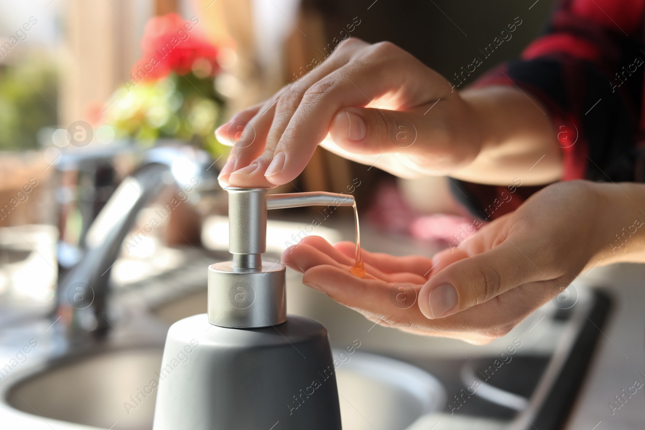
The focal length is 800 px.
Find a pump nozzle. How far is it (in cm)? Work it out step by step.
Location: (247, 269)
Opposite edges: (229, 326), (280, 194)
Size in pixels = sqrt((280 - 229)**2 + (326 - 194)**2) = 142 px
True size ~ 6.0 cm
Depth = focal length * true size / size in pixels = 800 * 6.0 / 142 = 33.8 cm
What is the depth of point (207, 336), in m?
0.330
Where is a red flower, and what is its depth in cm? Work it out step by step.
Location: (174, 49)
Opposite edges: (142, 50), (217, 48)
Size in pixels = sqrt((217 - 142)**2 + (50 - 48)**2) = 75 px
True size ~ 7.9 cm
Depth = focal length * true size / size in pixels = 800 * 7.9 / 75 = 84.3 cm
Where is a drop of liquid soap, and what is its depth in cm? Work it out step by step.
Location: (358, 260)
Opposite edges: (354, 202), (359, 277)
Size in pixels = sqrt((359 - 354)**2 + (277 - 202)**2) = 75 px
True size ~ 3.8 cm
Depth = focal length * true size / size in pixels = 800 * 3.8 / 75 = 40.5 cm
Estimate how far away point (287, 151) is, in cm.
35.6
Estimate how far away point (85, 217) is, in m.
0.616
